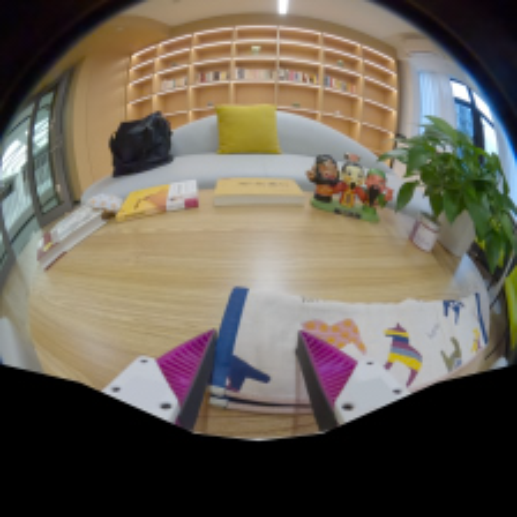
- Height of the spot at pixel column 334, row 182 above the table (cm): 6.8
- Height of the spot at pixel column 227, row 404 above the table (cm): 0.0
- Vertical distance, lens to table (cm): 18.7
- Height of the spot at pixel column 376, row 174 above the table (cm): 11.0
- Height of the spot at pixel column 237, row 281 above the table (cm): 0.0
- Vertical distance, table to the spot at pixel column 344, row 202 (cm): 2.2
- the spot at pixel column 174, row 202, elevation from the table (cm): 2.0
